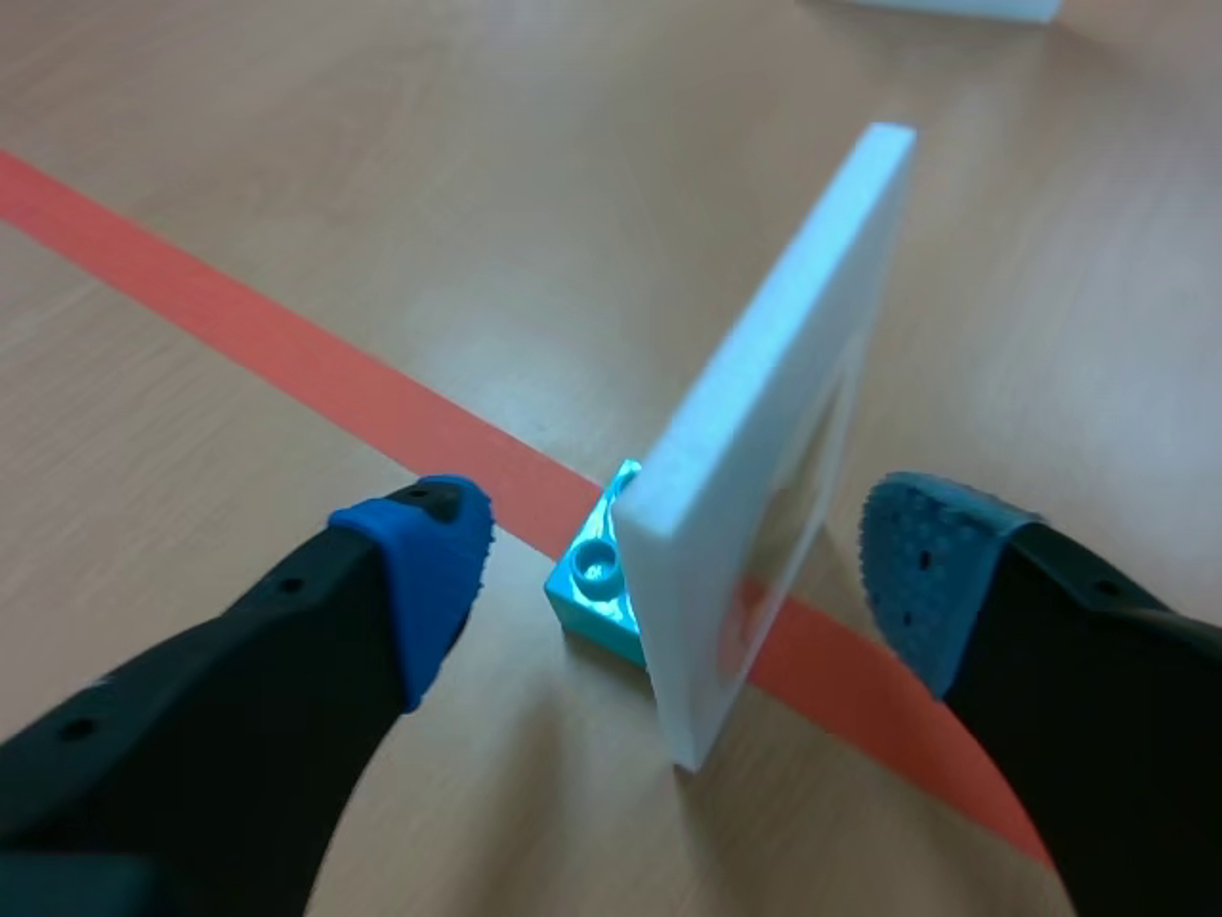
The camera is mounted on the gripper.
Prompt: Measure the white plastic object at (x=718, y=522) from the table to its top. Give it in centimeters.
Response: 9.1 centimetres

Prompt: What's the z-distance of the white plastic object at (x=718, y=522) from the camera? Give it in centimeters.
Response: 7.2 centimetres

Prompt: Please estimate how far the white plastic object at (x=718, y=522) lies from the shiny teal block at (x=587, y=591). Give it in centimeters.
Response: 5.9 centimetres

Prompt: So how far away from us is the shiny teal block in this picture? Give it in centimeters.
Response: 12.8 centimetres

